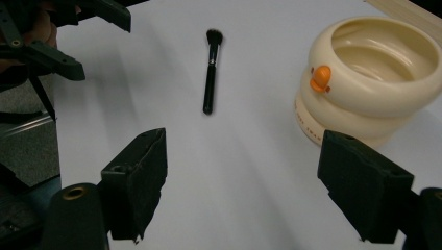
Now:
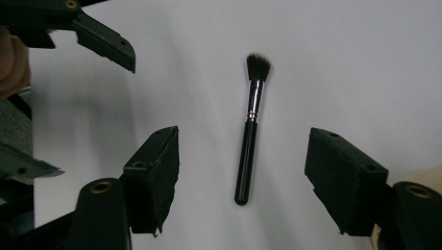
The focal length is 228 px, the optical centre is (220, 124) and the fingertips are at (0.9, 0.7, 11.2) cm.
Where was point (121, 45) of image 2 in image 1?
[122, 9]
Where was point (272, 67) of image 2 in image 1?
[224, 37]
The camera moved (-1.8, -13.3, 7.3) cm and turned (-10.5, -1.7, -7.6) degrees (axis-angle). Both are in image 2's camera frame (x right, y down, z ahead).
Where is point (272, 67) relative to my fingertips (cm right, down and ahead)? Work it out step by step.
Same point in image 1: (224, 37)
Lens distortion: small
Corrected for the turn = (224, 37) rotated by (10.5, 1.7, 7.6) degrees = (247, -13)
Shift in y = -13 − 67 = -80 px
Pixels from centre = -13 − 124 = -137 px
Depth = (focal length × move down − pixels from centre × move ahead) ÷ shift = (228 × (-13.3) − (-137) × 7.3) ÷ (-80) = (-3032.4 − (-1000.1)) ÷ (-80) = -2032.3 ÷ (-80) = 25.4 cm
Right of the camera ≈ 5.8 cm
Down from the camera ≈ -6.5 cm
From the fingertips = (right, down, depth) − fingertips = (5.8, -6.5, 25.4) − (0.9, 0.7, 11.2) = (4.9, -7.2, 14.2) cm
If I closed now, would that point be between the fingertips? no
